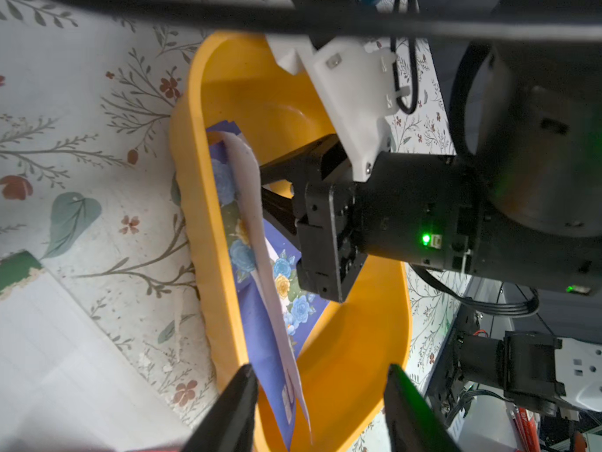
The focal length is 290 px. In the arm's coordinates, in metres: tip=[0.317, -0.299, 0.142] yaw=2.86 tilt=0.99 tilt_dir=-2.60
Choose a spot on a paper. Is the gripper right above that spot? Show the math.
Paper: at (26, 395)
Going straight down, the gripper lands at: (233, 349)
Error right in the image ≈ -0.063 m
Error up in the image ≈ -0.017 m
Image right, in the arm's axes = (cos(yaw), sin(yaw)) = (cos(2.86), sin(2.86)) = (-0.961, 0.278)
Image up, in the arm's axes = (-sin(yaw), cos(yaw)) = (-0.278, -0.961)
Move = error right · image right + error up · image up = -0.063 · (-0.961, 0.278) + (-0.017) · (-0.278, -0.961) = (0.065, -0.001) m
Target = tip + move = (0.317, -0.299) + (0.065, -0.001) = (0.382, -0.300) m
Distance to move = √(0.065² + (-0.001)²) = 0.065 m
Lined up (within 0.02 m)? 0.065 ≥ 0.02, so no
